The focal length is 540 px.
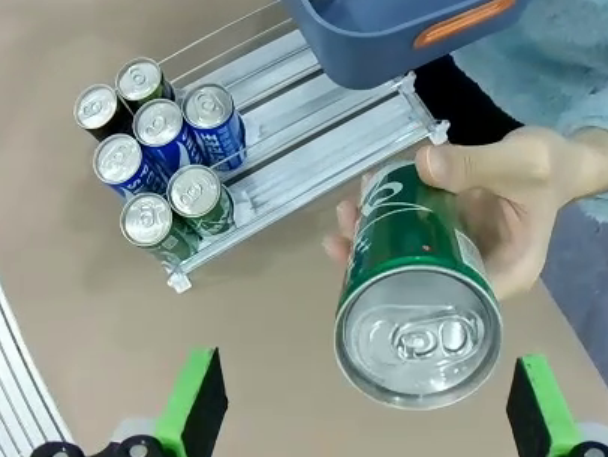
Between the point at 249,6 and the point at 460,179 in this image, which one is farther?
the point at 249,6

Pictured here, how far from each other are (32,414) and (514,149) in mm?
786

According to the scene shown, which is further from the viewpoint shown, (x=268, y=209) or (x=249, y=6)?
(x=249, y=6)

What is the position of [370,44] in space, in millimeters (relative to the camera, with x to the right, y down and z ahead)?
(40, -113, 315)

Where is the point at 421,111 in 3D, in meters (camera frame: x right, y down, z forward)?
(0.148, -0.148, 0.659)

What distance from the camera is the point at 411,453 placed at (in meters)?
0.582

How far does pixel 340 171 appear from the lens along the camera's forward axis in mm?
646

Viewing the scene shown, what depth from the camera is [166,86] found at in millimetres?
571

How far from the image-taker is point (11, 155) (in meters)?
0.670

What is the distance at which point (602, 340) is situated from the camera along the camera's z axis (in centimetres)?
149.8

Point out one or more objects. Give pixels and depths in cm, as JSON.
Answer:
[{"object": "green can", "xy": [417, 291], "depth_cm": 16.9}]

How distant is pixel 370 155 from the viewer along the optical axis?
650mm

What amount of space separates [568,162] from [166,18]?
61.2 centimetres

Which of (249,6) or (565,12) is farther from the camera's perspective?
(249,6)

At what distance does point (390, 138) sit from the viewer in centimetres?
65.3

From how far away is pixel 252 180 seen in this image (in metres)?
0.647

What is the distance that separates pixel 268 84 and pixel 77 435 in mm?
504

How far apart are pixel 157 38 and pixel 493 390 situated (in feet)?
2.078
